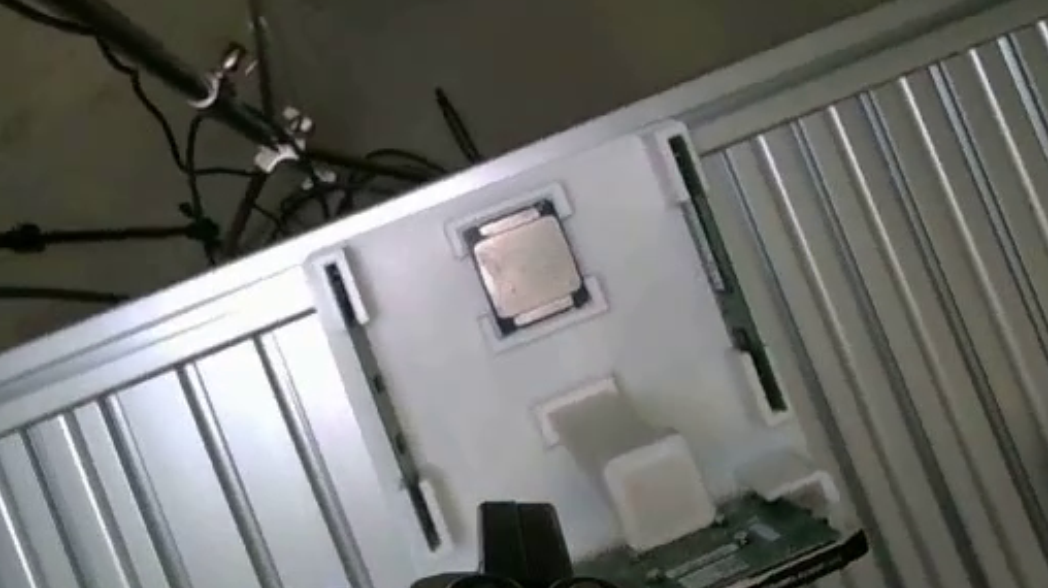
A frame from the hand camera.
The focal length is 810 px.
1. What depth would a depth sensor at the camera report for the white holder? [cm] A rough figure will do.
38 centimetres
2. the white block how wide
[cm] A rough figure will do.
3 centimetres
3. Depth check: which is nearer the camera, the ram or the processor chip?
the ram
